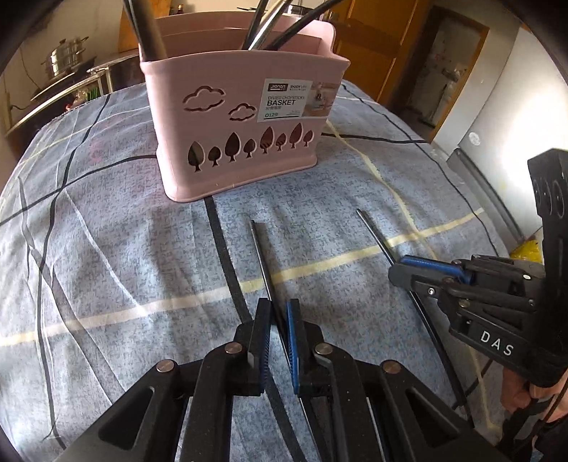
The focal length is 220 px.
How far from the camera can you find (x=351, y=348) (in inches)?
4.60

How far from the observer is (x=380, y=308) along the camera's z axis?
0.14 m

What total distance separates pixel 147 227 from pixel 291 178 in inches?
4.88

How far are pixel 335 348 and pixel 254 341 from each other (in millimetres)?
33

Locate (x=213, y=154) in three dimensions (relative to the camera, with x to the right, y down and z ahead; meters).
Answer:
(-0.051, -0.056, 0.148)

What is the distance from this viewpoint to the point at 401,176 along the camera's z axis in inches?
9.00

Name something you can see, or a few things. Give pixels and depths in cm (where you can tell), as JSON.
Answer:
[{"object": "basket", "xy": [244, 140], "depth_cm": 15.1}, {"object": "steel pot", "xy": [66, 57]}]

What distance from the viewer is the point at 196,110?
112mm

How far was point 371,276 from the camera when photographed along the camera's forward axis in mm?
148

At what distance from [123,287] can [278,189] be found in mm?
137

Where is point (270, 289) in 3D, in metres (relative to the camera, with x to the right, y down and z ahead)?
(-0.008, 0.035, 0.130)

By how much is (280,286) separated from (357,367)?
72mm

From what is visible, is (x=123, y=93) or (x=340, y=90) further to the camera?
(x=340, y=90)

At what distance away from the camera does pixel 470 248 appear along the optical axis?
192mm

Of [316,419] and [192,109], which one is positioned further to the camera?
[192,109]

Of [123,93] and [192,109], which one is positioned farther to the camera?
[123,93]

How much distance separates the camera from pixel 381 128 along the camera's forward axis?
1.011ft

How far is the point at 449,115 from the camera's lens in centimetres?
182.2
